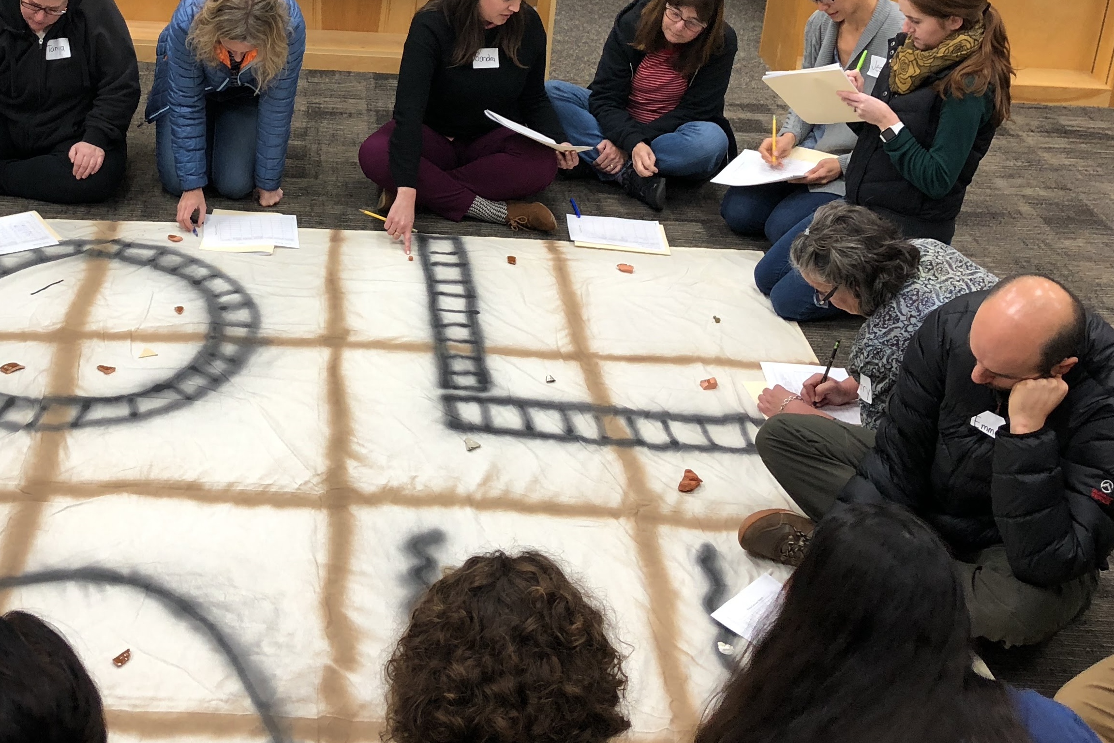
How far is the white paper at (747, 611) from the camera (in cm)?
235.5
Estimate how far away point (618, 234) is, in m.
3.748
